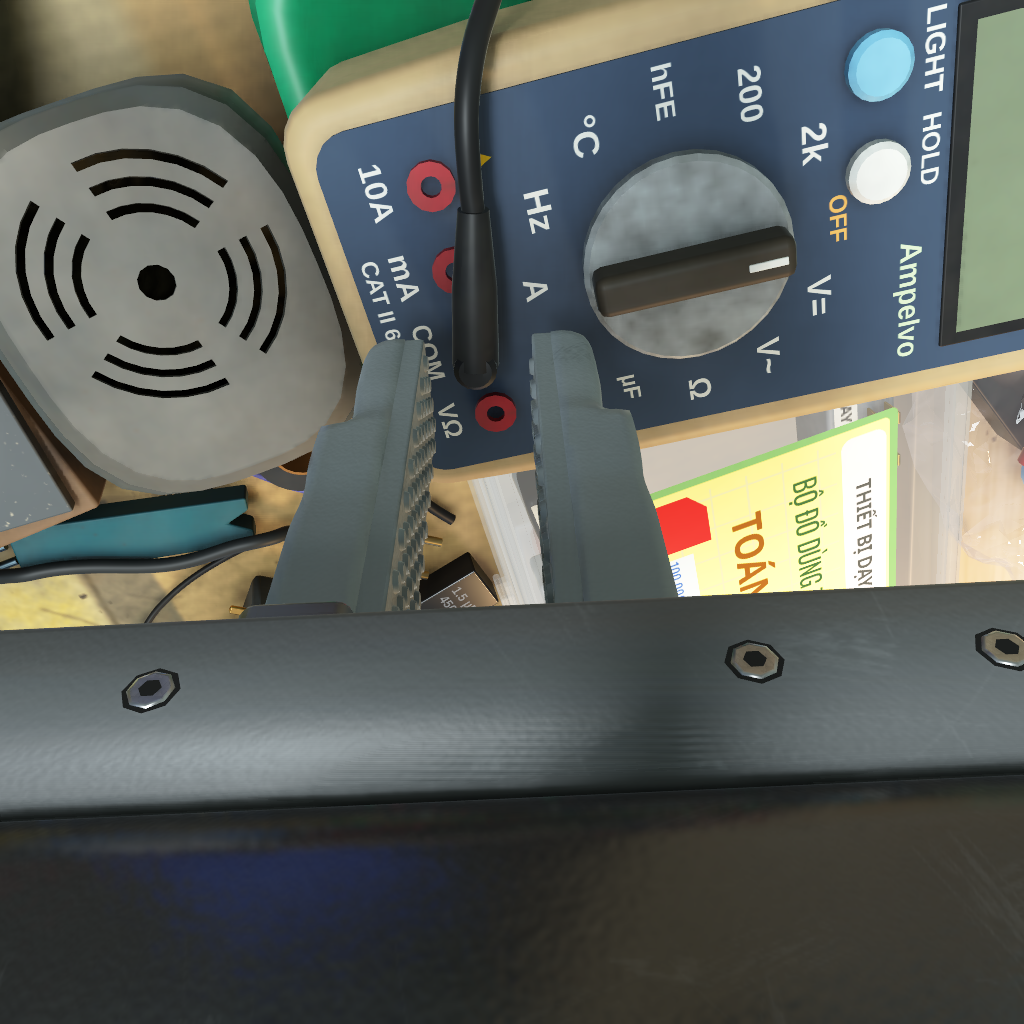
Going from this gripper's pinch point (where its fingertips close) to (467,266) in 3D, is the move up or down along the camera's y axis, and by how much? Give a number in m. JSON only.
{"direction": "up", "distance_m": 0.020}

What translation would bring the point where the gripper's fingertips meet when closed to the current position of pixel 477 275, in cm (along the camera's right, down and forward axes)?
(-0.1, -1.9, -0.5)

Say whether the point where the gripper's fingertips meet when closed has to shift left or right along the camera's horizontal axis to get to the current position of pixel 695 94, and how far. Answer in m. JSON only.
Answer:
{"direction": "right", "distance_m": 0.038}

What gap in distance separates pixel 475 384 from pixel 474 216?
32mm

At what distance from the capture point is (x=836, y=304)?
0.576 feet

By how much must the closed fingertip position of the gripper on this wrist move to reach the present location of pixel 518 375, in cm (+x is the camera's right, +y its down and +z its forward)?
(0.7, -0.5, 2.2)

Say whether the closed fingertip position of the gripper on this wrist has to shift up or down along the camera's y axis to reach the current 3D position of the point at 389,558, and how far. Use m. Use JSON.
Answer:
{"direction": "down", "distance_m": 0.030}

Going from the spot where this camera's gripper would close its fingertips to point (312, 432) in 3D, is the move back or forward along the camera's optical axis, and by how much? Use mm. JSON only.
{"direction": "forward", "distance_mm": 62}

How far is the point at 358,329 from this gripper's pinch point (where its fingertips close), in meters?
0.034

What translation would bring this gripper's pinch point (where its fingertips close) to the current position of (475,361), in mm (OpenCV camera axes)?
(-1, -5, 4)

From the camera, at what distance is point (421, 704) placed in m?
0.070

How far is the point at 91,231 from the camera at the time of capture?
0.613ft

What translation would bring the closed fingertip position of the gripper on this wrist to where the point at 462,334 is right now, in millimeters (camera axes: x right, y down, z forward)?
(-4, -10, 2)

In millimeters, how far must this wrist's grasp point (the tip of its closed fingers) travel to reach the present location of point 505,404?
24

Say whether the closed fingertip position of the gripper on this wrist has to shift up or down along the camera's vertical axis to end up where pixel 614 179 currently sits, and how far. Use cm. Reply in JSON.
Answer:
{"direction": "up", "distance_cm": 3.8}

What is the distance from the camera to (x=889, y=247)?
0.169 metres

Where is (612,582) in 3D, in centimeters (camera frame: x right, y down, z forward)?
(1.1, 0.8, 9.9)

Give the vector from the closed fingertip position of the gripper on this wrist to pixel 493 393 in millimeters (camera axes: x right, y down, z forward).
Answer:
(2, -1, 24)
